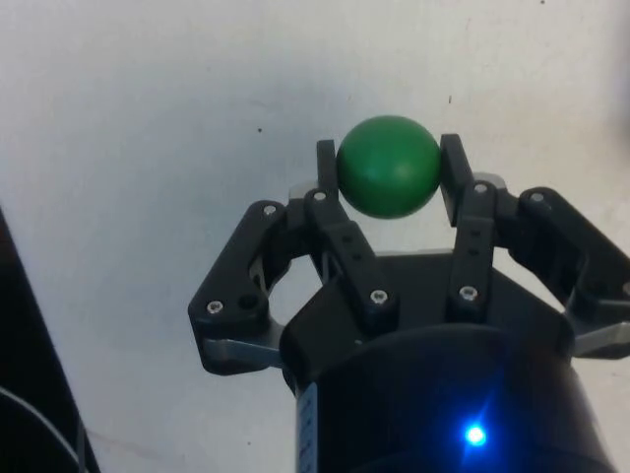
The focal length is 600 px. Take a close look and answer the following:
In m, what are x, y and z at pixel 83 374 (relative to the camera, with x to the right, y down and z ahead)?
(-0.200, 0.109, 0.517)

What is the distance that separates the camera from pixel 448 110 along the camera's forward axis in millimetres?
349

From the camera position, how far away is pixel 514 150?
0.362 m

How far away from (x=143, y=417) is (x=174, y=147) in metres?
0.285

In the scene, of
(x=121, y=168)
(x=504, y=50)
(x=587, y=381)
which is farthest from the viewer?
(x=587, y=381)

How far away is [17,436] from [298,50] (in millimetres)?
479

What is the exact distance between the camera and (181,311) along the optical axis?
46.3cm

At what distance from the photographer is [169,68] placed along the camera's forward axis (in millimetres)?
345

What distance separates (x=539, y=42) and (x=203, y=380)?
14.28 inches

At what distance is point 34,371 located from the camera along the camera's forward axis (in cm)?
52.5

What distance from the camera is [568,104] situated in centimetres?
34.3

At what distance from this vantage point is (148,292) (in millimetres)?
453

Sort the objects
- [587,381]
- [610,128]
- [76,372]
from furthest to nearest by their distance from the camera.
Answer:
[76,372], [587,381], [610,128]

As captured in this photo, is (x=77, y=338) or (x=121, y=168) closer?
(x=121, y=168)

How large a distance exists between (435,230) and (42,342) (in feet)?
1.093

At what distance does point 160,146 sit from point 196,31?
0.078 metres

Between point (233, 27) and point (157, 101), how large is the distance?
0.067 m

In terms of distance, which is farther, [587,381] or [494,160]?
[587,381]

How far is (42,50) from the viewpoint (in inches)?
13.57

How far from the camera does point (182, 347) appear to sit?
488 millimetres

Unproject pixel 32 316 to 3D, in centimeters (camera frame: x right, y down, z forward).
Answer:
(-22.6, 5.5, 48.0)

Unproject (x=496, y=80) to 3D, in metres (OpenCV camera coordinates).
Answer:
(0.100, -0.093, 0.337)

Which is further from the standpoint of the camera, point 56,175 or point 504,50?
point 56,175
